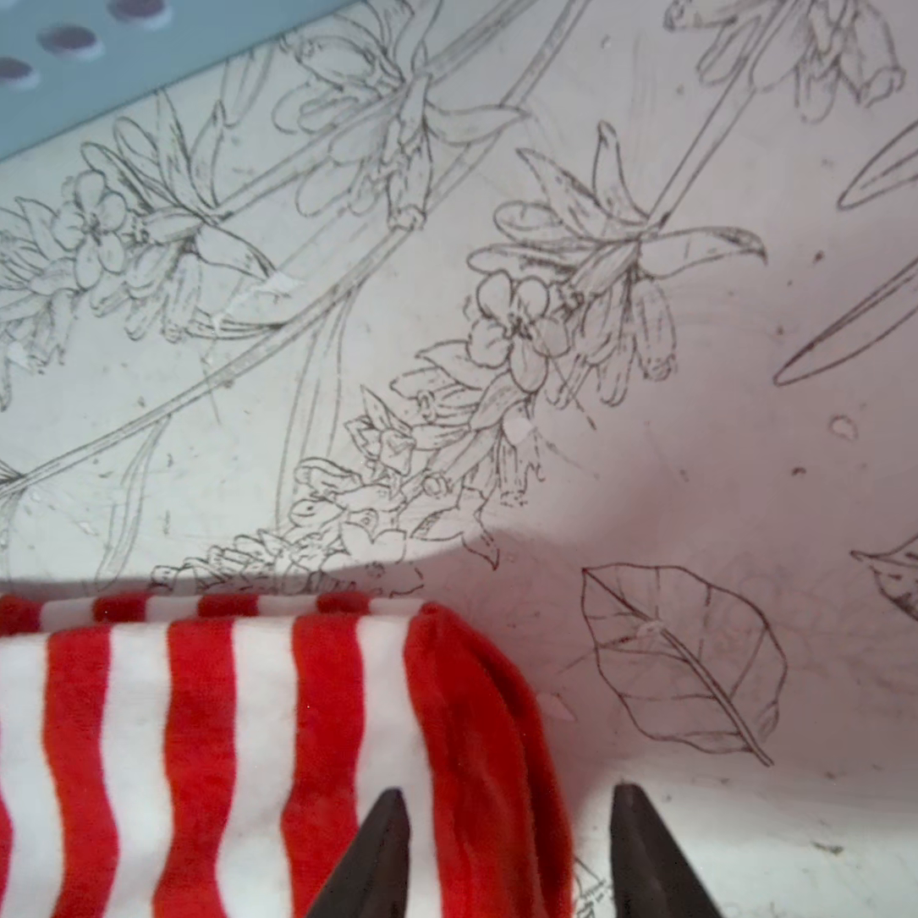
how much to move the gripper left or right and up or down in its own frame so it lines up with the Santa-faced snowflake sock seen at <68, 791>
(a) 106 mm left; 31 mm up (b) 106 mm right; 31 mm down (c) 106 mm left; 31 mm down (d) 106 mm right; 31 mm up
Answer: c
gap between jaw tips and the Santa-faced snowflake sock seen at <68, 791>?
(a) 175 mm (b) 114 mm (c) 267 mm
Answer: b
